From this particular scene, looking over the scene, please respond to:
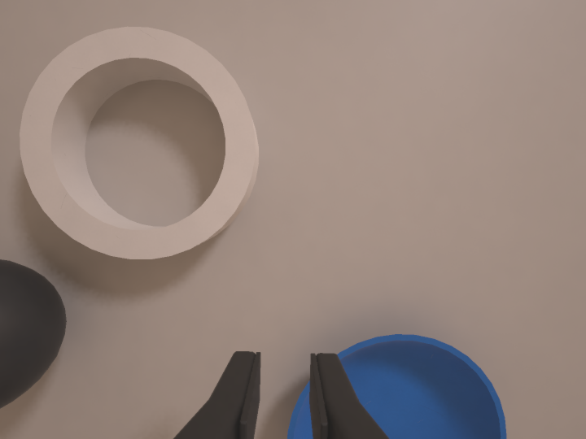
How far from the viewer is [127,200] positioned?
0.163 meters

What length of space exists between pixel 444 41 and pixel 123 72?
16.4cm

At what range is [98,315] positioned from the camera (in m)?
0.165

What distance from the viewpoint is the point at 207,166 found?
6.47 inches

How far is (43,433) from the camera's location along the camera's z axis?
167mm

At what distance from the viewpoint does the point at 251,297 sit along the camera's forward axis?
168 millimetres

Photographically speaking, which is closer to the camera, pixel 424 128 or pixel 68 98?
pixel 68 98

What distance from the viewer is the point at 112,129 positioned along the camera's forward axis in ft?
0.529

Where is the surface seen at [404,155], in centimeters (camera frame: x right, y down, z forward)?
(6.0, -3.4, 16.8)

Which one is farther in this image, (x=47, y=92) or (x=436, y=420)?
(x=436, y=420)

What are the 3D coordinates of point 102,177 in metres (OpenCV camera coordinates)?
(-0.099, -0.022, 0.162)

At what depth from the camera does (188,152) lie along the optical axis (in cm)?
16.3

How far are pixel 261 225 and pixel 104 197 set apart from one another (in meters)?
0.083

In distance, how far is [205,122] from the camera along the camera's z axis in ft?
0.535

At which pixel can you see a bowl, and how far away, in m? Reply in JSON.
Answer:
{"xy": [415, 391], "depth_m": 0.170}

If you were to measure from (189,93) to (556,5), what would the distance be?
0.661 ft

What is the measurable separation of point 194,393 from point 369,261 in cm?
11.9
